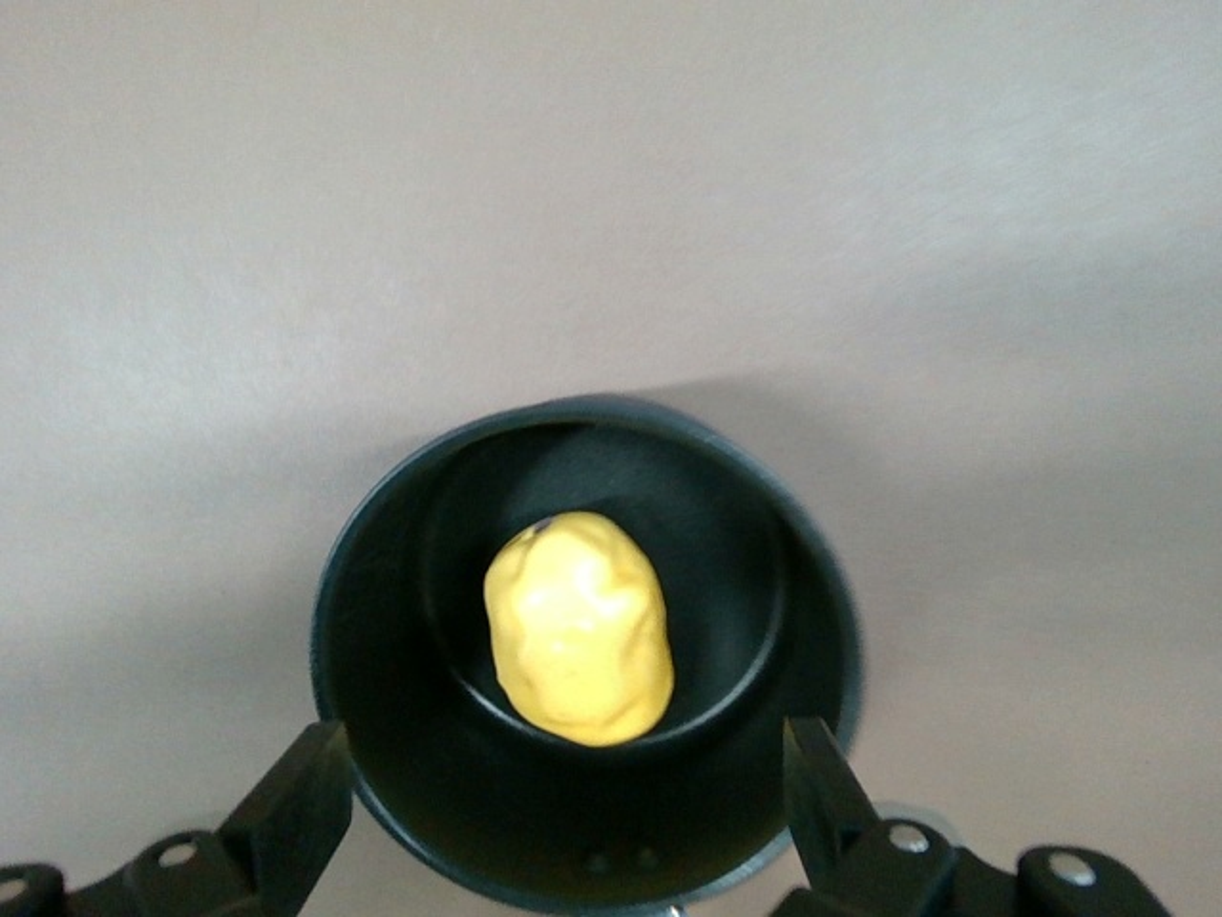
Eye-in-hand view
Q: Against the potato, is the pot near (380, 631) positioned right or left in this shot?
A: left
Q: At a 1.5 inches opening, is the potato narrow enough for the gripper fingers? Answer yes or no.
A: no
